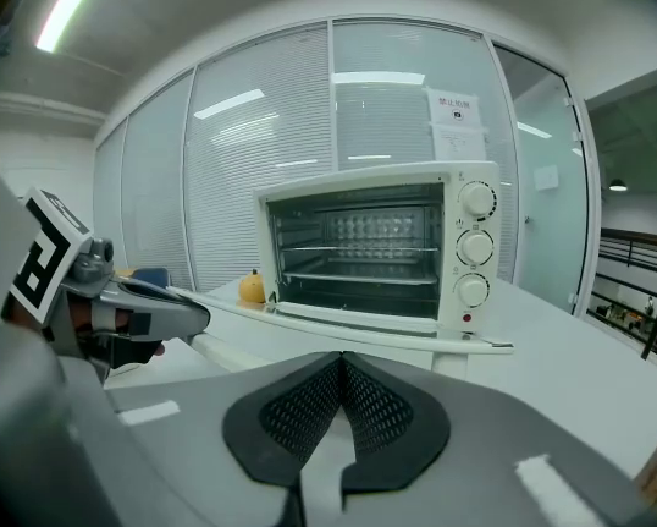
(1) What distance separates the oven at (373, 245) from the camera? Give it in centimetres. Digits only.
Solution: 50.5
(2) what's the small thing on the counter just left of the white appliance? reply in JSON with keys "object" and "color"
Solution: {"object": "small rounded fruit-like item", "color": "yellow-orange"}
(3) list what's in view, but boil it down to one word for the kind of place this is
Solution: Office
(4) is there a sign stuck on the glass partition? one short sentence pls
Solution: Yes, a white paper sign is stuck on the glass.
